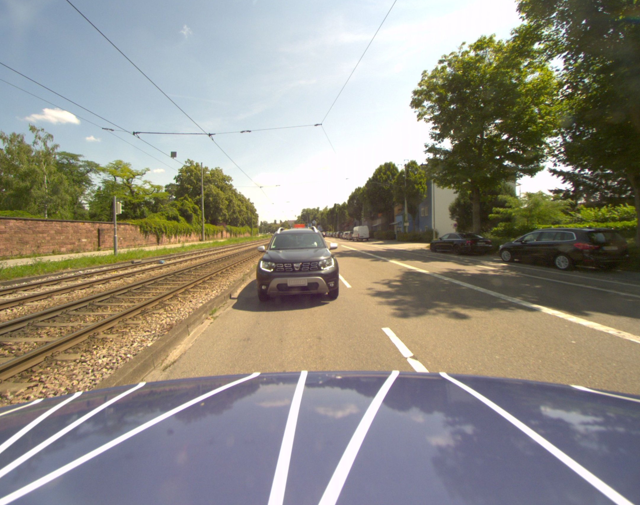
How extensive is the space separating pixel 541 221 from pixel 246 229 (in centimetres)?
6897

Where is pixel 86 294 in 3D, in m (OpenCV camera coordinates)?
(-6.66, 1.19, 7.37)

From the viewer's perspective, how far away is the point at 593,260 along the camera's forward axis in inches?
397

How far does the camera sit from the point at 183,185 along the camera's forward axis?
5857 centimetres

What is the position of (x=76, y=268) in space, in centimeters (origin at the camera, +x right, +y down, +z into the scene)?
(-949, 61, 999)

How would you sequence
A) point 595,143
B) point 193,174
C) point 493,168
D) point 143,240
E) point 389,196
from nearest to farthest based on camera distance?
1. point 595,143
2. point 493,168
3. point 143,240
4. point 389,196
5. point 193,174

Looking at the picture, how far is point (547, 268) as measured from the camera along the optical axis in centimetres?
1224

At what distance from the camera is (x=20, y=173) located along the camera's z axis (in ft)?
88.4

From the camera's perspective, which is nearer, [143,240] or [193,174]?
[143,240]

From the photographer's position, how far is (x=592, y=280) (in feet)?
31.3

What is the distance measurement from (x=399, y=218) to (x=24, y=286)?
4180cm

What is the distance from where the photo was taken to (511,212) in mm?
22013

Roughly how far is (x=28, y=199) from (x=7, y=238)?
22.8 m

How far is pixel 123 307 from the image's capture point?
20.0 feet

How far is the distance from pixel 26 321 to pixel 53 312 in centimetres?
57

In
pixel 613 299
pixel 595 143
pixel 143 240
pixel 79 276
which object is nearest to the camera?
pixel 613 299

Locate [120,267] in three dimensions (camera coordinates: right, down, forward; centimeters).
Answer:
(-936, 69, 1212)

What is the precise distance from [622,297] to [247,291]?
9481mm

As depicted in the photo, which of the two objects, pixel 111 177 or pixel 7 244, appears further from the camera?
pixel 111 177

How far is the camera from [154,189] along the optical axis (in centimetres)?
4360

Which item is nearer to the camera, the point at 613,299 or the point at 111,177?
the point at 613,299

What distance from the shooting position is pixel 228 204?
5681 centimetres

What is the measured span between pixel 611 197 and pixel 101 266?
40.6 m
